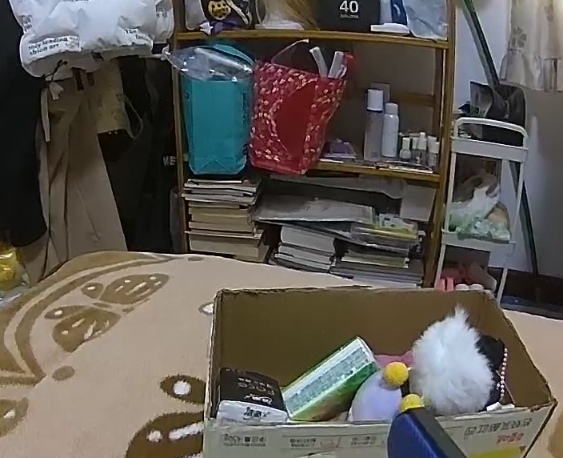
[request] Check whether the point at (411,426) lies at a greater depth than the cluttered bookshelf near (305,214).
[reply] No.
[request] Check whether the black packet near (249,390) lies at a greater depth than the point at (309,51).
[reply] No.
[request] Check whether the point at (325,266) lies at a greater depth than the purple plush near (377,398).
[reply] Yes.
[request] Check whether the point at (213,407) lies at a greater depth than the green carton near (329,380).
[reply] No.
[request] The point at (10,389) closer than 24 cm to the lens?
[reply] No.
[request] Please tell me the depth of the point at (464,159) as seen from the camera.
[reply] About 1293 mm.
